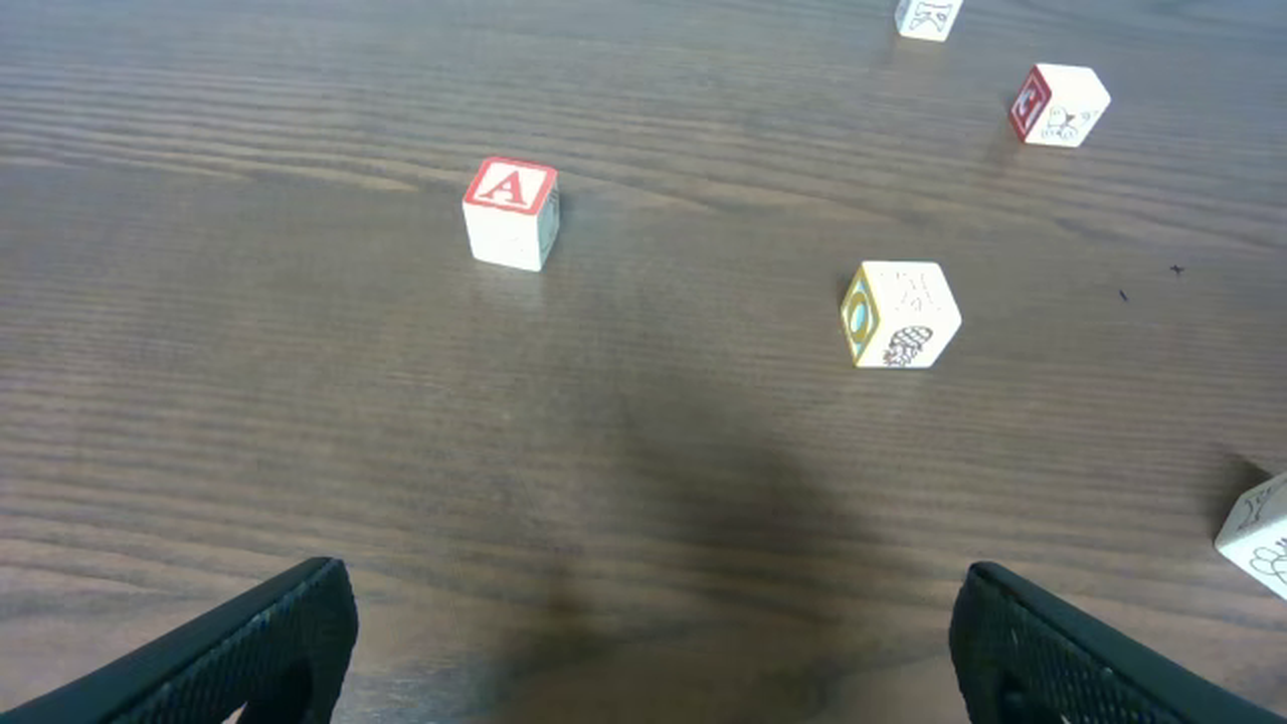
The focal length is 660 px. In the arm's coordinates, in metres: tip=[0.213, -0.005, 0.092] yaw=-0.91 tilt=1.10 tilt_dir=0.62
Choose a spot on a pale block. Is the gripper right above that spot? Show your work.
Pale block: at (899, 314)
Where the gripper would land: (617, 711)
Offset right in the picture ≈ 0.095 m
Offset up in the picture ≈ 0.122 m
Picture right, in the arm's axes = (cos(yaw), sin(yaw)) = (cos(-0.91), sin(-0.91)) = (0.614, -0.790)
Picture up, in the arm's axes = (-sin(yaw), cos(yaw)) = (0.790, 0.614)
Move = offset right × picture right + offset up × picture up = 0.095 × (0.614, -0.790) + 0.122 × (0.790, 0.614) = (0.155, 0.000) m
New position = tip + move = (0.213, -0.005) + (0.155, 0.000) = (0.368, -0.005) m
Length of the move = √(0.155² + 0.000²) = 0.155 m
Lined up (within 0.02 m)? 0.155 ≥ 0.02, so no
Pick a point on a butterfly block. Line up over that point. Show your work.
Butterfly block: at (1060, 103)
Where the gripper would land: (617, 711)
Offset right in the picture ≈ 0.214 m
Offset up in the picture ≈ 0.271 m
Picture right, in the arm's axes = (cos(yaw), sin(yaw)) = (cos(-0.91), sin(-0.91)) = (0.614, -0.790)
Picture up, in the arm's axes = (-sin(yaw), cos(yaw)) = (0.790, 0.614)
Move = offset right × picture right + offset up × picture up = 0.214 × (0.614, -0.790) + 0.271 × (0.790, 0.614) = (0.345, -0.003) m
New position = tip + move = (0.213, -0.005) + (0.345, -0.003) = (0.558, -0.008) m
Length of the move = √(0.345² + (-0.003)²) = 0.345 m
Lined up before the move (within 0.02 m)? 0.345 ≥ 0.02, so no
